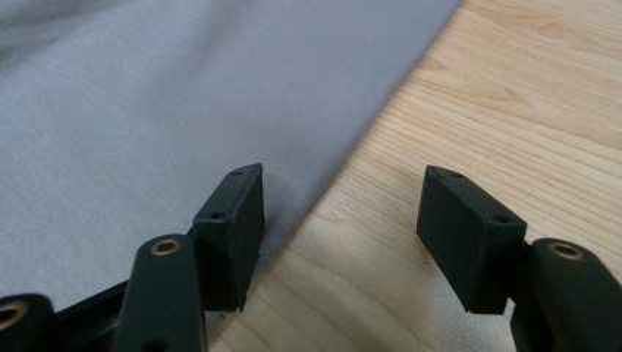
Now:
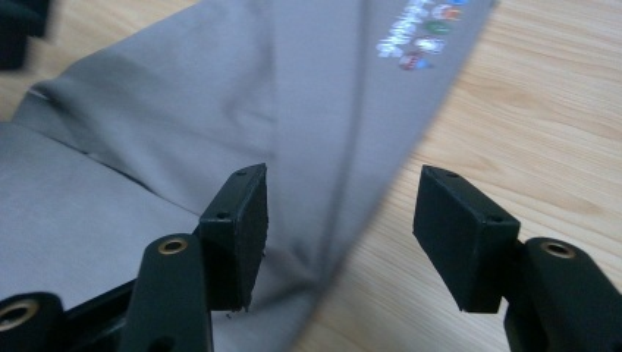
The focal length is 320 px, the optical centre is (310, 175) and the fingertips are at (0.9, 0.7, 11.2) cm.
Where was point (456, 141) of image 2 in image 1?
[476, 70]
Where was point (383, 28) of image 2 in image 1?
out of view
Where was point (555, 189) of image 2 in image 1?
[594, 125]
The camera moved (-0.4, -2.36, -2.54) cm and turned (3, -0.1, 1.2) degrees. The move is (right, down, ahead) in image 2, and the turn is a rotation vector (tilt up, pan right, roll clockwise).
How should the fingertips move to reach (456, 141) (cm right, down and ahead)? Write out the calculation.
In image 1: (476, 70)
Lens distortion: small
Without the rotation = (476, 70) rotated by (-3, 0.1, -1.2) degrees = (472, 85)
Disparity in y = 85 - 141 = -56 px
Pixels from centre = 85 - 175 = -90 px
Depth = (focal length * move down - pixels from centre * move ahead) / disparity = (320 * (-2.36) - (-90) * (-2.54)) / (-56) = (-755.2 - 228.6) / (-56) = -983.8 / (-56) = 17.6 cm
Right of the camera = (x - centre x) * depth / focal length = (456 - 310) * 17.6 / 320 = 8.0 cm
Down from the camera = (y - centre y) * depth / focal length = (141 - 175) * 17.6 / 320 = -1.9 cm
From the fingertips = (right, down, depth) - fingertips = (8.0, -1.9, 17.6) - (0.9, 0.7, 11.2) = (7.1, -2.6, 6.4) cm
Between the fingers? no
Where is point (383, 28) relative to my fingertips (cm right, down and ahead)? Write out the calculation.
In image 1: out of view, so can't triangulate
Estimated depth: about 23.5 cm
Right of the camera = (x - centre x) * depth / focal length = (383 - 310) * 23.5 / 320 = 5.4 cm
Down from the camera = (y - centre y) * depth / focal length = (28 - 175) * 23.5 / 320 = -10.8 cm
From the fingertips = (right, down, depth) - fingertips = (5.4, -10.8, 23.5) - (0.9, 0.7, 11.2) = (4.5, -11.5, 12.3) cm
Between the fingers? no
